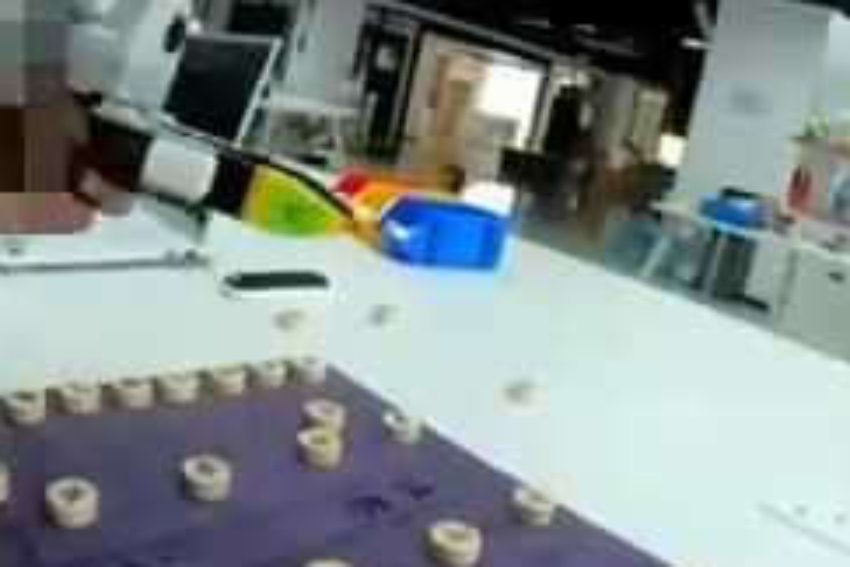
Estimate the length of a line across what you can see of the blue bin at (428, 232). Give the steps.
Real size ≈ 18.2 cm
Edges: (378, 226), (503, 240)
Apparent size = √((503 - 378)² + (240 - 226)²) = 126 px
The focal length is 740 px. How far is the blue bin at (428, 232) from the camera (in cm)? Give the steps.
Distance from the camera = focal length × real size / apparent size = 740 × 18.2 / 126 = 106.9 cm
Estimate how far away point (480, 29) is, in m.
5.376
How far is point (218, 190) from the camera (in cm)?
32.1
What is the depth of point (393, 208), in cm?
106.5
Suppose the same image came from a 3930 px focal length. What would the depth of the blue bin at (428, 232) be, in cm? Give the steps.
Distance from the camera = focal length × real size / apparent size = 3930 × 18.2 / 126 = 567.7 cm
